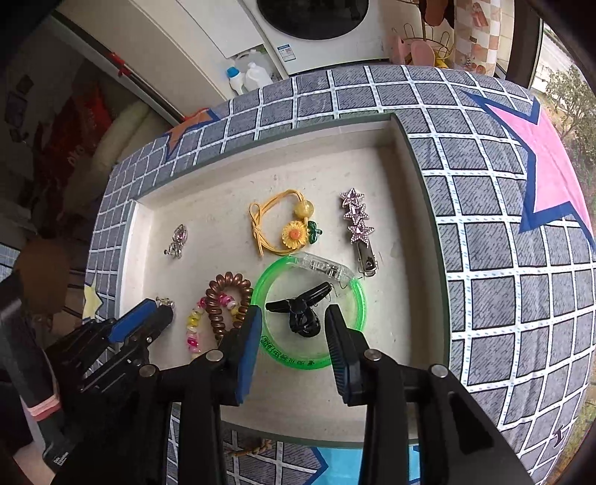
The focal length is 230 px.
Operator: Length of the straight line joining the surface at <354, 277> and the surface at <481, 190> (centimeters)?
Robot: 12.3 centimeters.
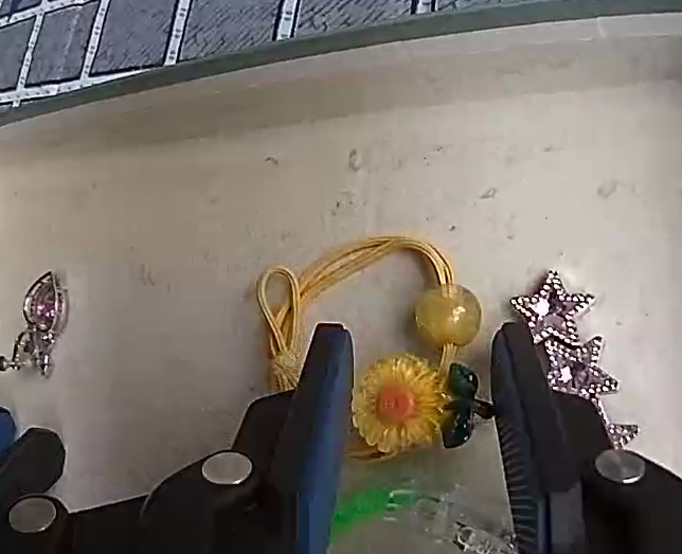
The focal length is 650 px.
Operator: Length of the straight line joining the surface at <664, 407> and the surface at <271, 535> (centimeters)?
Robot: 8.4 centimeters.
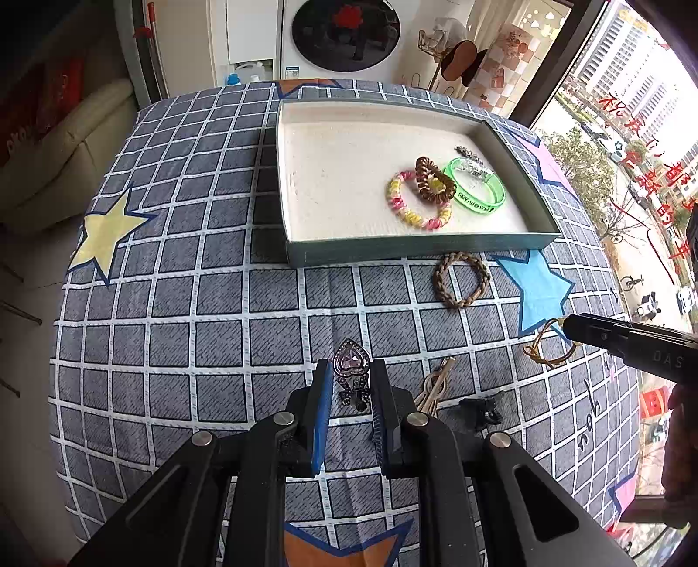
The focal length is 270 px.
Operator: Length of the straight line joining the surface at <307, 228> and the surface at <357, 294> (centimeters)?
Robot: 6.9 centimeters.
